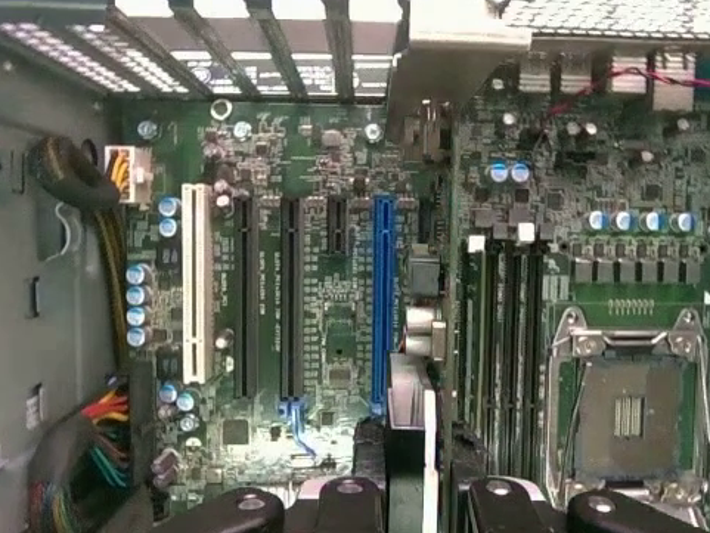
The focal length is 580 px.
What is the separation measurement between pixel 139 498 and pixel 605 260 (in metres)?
0.224

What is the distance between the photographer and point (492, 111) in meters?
0.258

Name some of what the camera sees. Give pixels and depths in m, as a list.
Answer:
- bare cpu socket (629, 412): 0.264 m
- gpu (408, 418): 0.134 m
- motherboard (326, 329): 0.264 m

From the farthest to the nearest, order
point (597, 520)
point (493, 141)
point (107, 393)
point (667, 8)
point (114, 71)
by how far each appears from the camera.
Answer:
point (493, 141), point (107, 393), point (114, 71), point (667, 8), point (597, 520)

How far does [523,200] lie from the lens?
25.8 cm

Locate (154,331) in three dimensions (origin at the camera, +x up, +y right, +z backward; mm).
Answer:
(-29, -89, -264)

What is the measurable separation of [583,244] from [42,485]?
0.770 ft

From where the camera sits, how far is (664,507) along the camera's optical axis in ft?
0.861

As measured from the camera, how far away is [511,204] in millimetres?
260

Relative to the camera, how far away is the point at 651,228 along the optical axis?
25.2cm

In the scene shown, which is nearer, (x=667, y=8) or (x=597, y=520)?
(x=597, y=520)

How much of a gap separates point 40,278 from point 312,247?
0.350ft

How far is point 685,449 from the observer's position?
10.41 inches

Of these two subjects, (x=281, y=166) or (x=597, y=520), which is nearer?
(x=597, y=520)

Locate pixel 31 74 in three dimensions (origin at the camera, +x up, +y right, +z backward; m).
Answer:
(0.066, -0.110, -0.202)

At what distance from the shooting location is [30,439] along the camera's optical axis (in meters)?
0.207

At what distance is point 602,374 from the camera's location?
0.863 ft

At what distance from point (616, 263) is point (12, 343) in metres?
0.241
